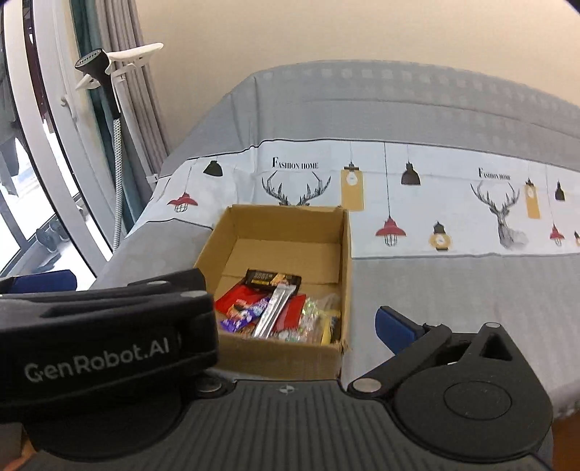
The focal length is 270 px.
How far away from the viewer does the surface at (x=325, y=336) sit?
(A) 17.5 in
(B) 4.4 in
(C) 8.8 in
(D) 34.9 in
A
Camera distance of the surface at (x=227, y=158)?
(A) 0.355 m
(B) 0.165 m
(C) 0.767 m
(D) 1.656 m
C
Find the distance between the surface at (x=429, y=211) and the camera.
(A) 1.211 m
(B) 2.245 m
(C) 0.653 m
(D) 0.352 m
C
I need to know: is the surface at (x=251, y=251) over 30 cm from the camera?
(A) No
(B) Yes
B
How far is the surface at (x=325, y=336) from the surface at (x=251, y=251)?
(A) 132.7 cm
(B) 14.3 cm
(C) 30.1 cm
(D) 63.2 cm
C
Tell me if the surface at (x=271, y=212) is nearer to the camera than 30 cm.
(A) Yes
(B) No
B
